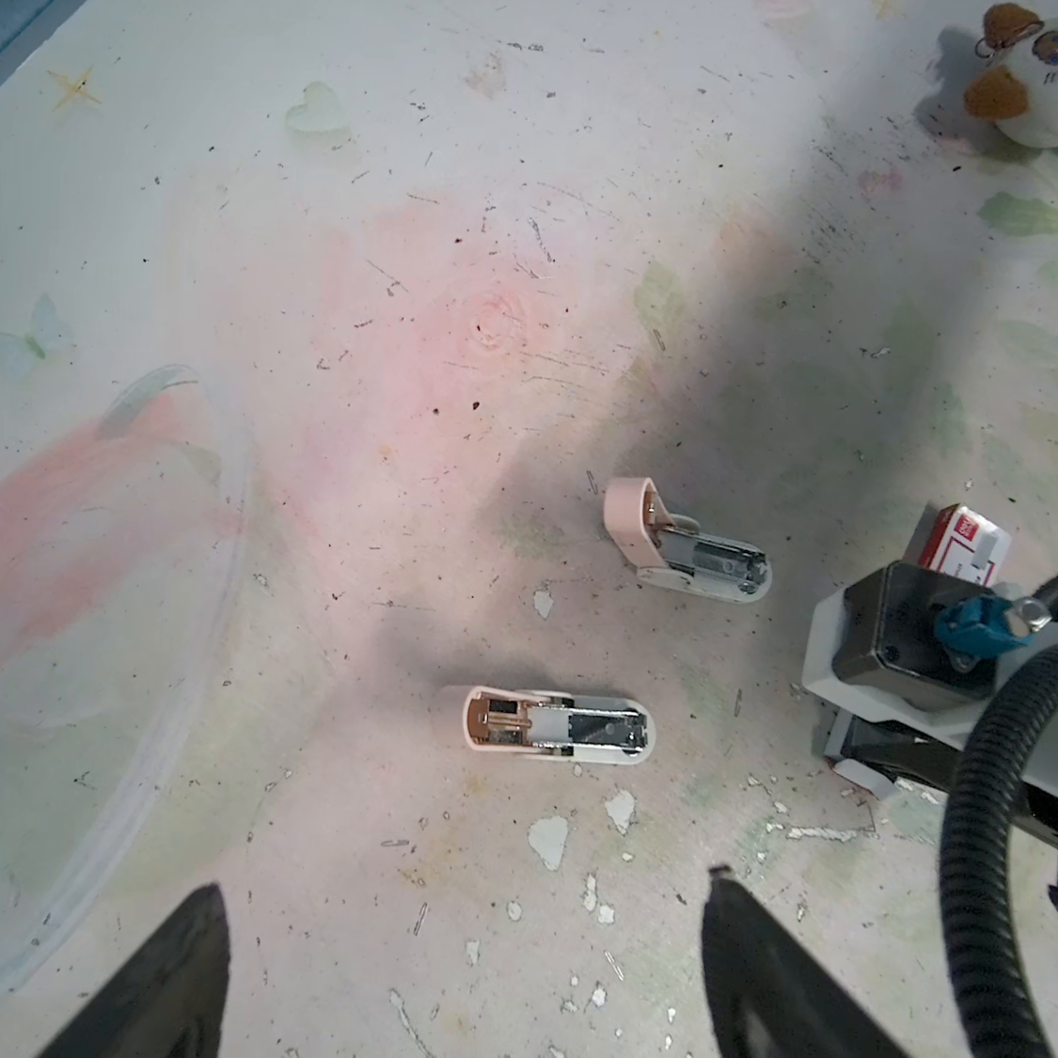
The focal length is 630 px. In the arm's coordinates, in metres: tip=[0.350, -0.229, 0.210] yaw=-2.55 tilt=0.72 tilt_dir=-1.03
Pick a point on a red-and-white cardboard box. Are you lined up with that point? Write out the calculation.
Red-and-white cardboard box: pixel (965, 550)
Spot straight below the gripper: (438, 783)
Gap right in the image: about 0.257 m
Gap up in the image: about 0.098 m
Image right, in the arm's axes = (cos(yaw), sin(yaw)) = (cos(-2.55), sin(-2.55)) = (-0.830, -0.558)
Image up, in the arm's axes = (-sin(yaw), cos(yaw)) = (0.558, -0.830)
Move = gap right * image right + gap up * image up = 0.257 * (-0.830, -0.558) + 0.098 * (0.558, -0.830) = (-0.159, -0.225) m
Goal = tip + move = (0.350, -0.229) + (-0.159, -0.225) = (0.191, -0.454) m
Length of the move = sqrt((-0.159)^2 + (-0.225)^2) = 0.276 m
Lined up (within 0.02 m)? 0.276 >= 0.02, so no
